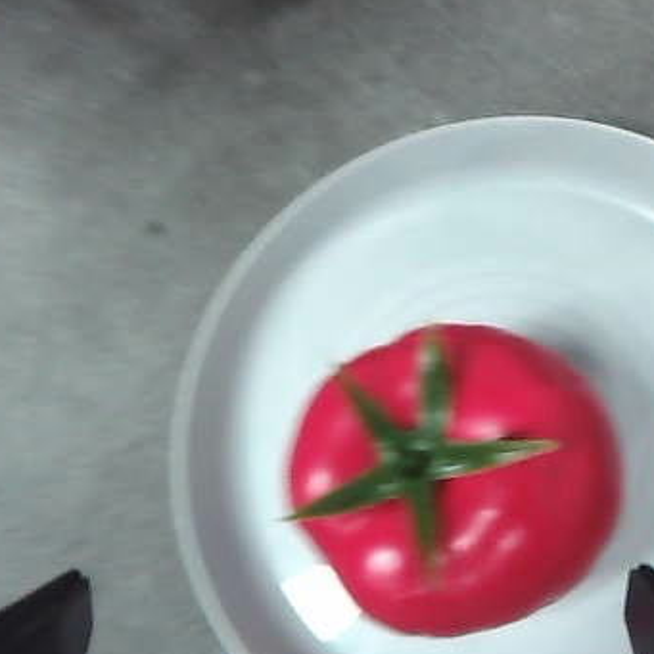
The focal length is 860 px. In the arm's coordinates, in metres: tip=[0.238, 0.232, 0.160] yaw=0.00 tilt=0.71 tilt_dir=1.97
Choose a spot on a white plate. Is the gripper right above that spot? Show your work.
White plate: at (580, 236)
Going straight down, the gripper lands at: (463, 610)
Error right in the picture ≈ 0.027 m
Error up in the picture ≈ 0.108 m
Picture right, in the arm's axes = (cos(yaw), sin(yaw)) = (cos(0.00), sin(0.00)) = (1.000, 0.000)
Picture up, in the arm's axes = (-sin(yaw), cos(yaw)) = (0.000, 1.000)
Move = error right × picture right + error up × picture up = 0.027 × (1.000, 0.000) + 0.108 × (0.000, 1.000) = (0.027, 0.108) m
Target = tip + move = (0.238, 0.232) + (0.027, 0.108) = (0.265, 0.340) m
Length of the move = √(0.027² + 0.108²) = 0.111 m
Lined up (within 0.02 m)? 0.111 ≥ 0.02, so no
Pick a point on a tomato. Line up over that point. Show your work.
Tomato: at (455, 463)
Going straight down, the gripper lands at: (463, 610)
Error right in the picture ≈ 0.001 m
Error up in the picture ≈ 0.031 m
Picture right, in the arm's axes = (cos(yaw), sin(yaw)) = (cos(0.00), sin(0.00)) = (1.000, 0.000)
Picture up, in the arm's axes = (-sin(yaw), cos(yaw)) = (0.000, 1.000)
Move = error right × picture right + error up × picture up = 0.001 × (1.000, 0.000) + 0.031 × (0.000, 1.000) = (0.001, 0.031) m
Target = tip + move = (0.238, 0.232) + (0.001, 0.031) = (0.239, 0.263) m
Length of the move = √(0.001² + 0.031²) = 0.031 m
Lined up before moving (within 0.02 m)? 0.031 ≥ 0.02, so no
